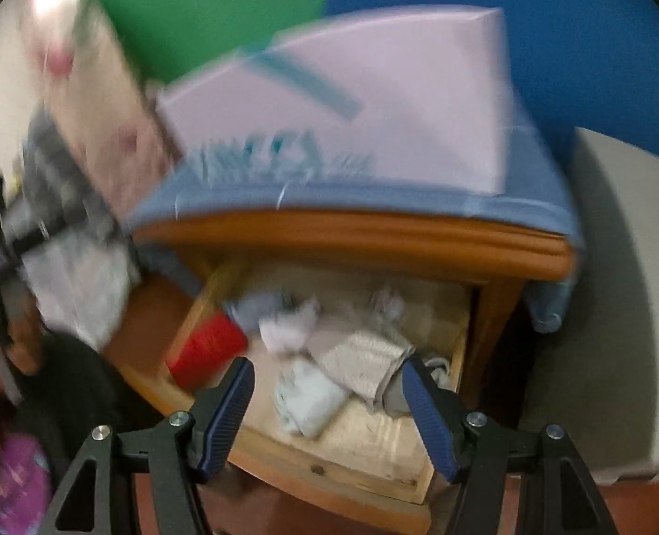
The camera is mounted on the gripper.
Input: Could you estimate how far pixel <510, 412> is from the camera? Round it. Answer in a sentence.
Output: Along the camera's viewing axis, pixel <510, 412> is 43 centimetres out.
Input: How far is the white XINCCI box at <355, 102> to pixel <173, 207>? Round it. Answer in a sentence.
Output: A straight line from the white XINCCI box at <355, 102> to pixel <173, 207> would be 21 centimetres long.
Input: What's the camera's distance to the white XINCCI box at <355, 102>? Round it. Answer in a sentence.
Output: The distance between the lens and the white XINCCI box at <355, 102> is 15 centimetres.
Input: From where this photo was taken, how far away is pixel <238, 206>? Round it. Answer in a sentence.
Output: In camera coordinates, pixel <238, 206> has a depth of 22 centimetres.
